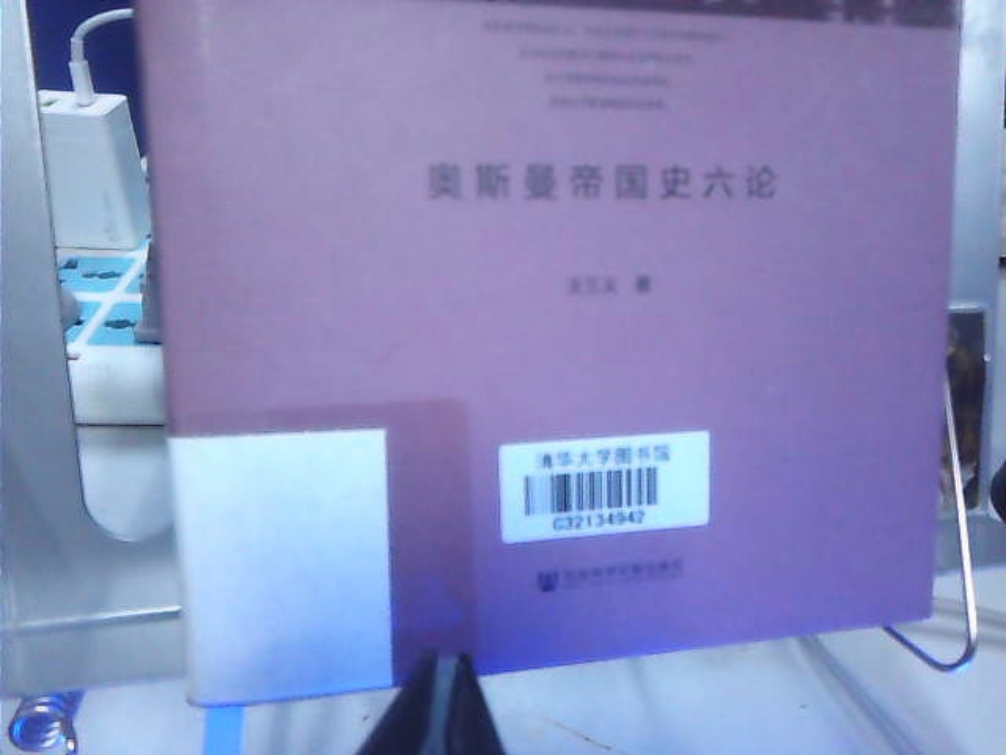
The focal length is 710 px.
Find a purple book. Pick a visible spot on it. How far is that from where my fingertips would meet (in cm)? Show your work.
Where the fingertips would meet: at (446, 665), depth ≈ 9.5 cm
Purple book: at (549, 313), depth ≈ 12.7 cm
Ahead = object depth - fingertip depth = 12.7 - 9.5 = 3.2 cm
Right of the fingertips ≈ 1.5 cm
Down from the fingertips ≈ -5.0 cm
Distance = sqrt(ahead^2 + right^2 + down^2) = sqrt(3.2^2 + 1.5^2 + (-5.0)^2) = 6.1 cm
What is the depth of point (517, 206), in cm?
12.2
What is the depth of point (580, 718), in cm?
23.5
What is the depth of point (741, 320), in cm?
13.5
